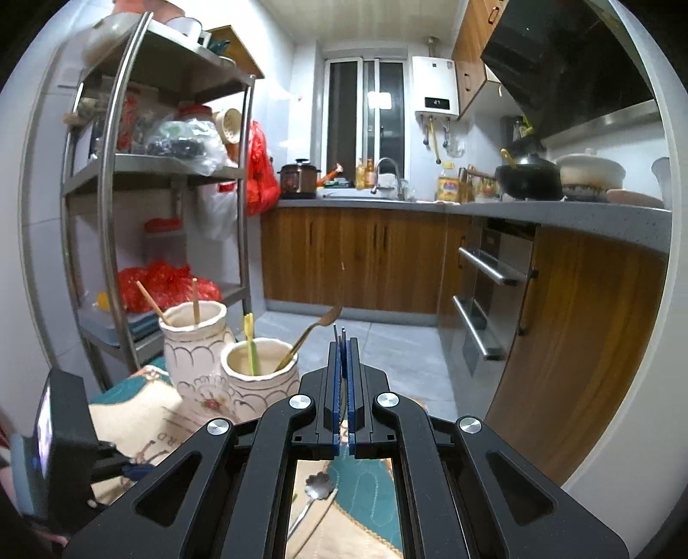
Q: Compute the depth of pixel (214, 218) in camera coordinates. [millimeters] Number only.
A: 1004
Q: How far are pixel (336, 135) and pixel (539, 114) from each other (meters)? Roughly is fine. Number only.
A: 1.69
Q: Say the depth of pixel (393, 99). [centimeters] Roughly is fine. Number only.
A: 189
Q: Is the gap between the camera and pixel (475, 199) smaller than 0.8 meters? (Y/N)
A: N.
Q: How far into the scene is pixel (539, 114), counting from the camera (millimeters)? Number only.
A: 828
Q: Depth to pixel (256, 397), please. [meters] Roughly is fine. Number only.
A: 0.22
